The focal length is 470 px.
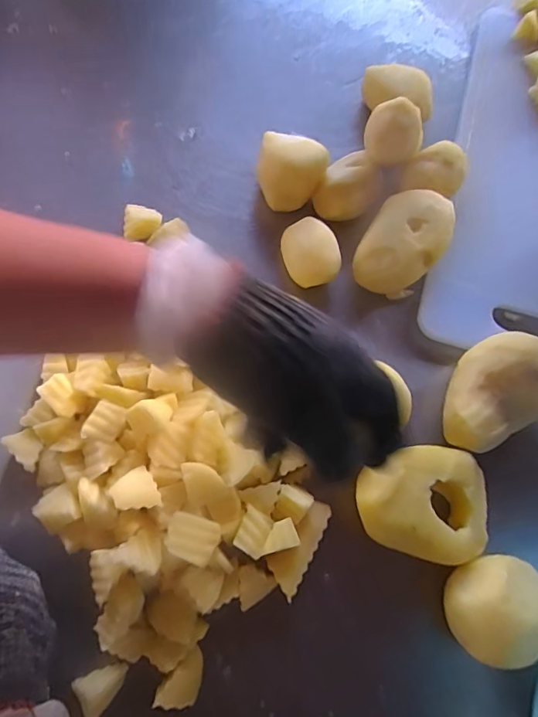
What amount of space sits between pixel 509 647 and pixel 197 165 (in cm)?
46.7

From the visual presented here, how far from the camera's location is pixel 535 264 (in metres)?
0.438

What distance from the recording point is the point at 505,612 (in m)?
0.304

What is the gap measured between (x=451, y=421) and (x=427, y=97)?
1.037 feet

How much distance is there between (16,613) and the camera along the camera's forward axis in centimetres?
27.2

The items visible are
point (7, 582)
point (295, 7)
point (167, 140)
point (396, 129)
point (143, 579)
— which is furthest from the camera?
point (295, 7)

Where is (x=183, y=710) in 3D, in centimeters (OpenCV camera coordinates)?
(-6.0, 24.6, 32.8)

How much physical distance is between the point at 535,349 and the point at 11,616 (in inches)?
15.26

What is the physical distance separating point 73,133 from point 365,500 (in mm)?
450

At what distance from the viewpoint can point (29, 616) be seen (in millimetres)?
279

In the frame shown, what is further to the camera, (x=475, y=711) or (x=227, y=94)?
(x=227, y=94)

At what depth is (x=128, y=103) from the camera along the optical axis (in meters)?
0.491

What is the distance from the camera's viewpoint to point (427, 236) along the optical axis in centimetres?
38.9

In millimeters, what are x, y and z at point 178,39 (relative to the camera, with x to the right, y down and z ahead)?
(-96, -339, 498)

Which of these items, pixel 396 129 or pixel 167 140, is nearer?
pixel 396 129

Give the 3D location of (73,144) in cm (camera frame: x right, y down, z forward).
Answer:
(-19.7, -21.6, 47.3)

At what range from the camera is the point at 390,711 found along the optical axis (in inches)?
12.98

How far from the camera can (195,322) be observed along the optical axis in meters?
0.183

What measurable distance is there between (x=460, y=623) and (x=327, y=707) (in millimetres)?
110

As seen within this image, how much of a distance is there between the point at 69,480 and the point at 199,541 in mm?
101

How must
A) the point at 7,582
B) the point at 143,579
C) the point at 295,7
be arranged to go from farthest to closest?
the point at 295,7 > the point at 143,579 > the point at 7,582

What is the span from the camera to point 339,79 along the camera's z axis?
488mm

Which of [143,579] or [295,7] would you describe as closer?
[143,579]
